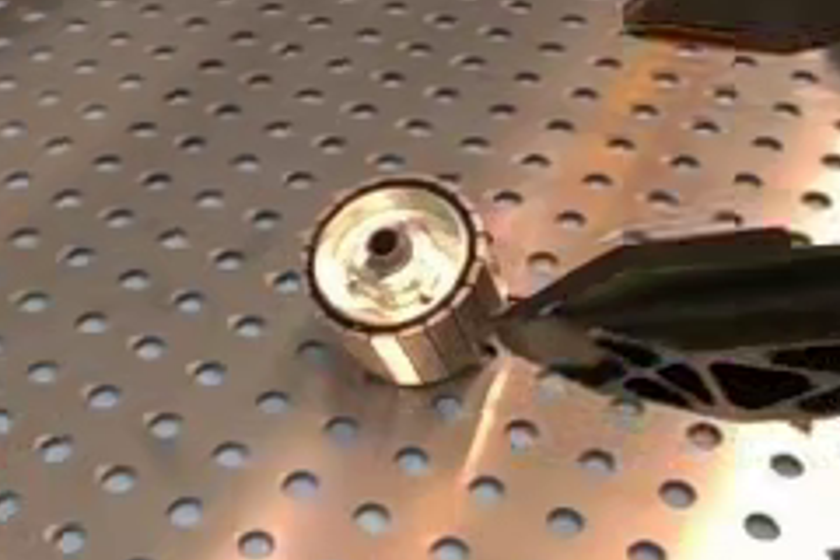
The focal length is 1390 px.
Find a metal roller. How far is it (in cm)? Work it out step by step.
Location: (407, 295)
Endpoints: (352, 192), (466, 369)
Size in the image = sqrt((466 - 352)^2 + (369 - 192)^2) = 211 px
True size ≈ 4.2 cm
Depth = focal length * true size / size in the image = 1390 * 4.2 / 211 = 27.7 cm
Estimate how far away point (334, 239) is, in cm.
27.8
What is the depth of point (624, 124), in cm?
32.8
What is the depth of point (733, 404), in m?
0.213
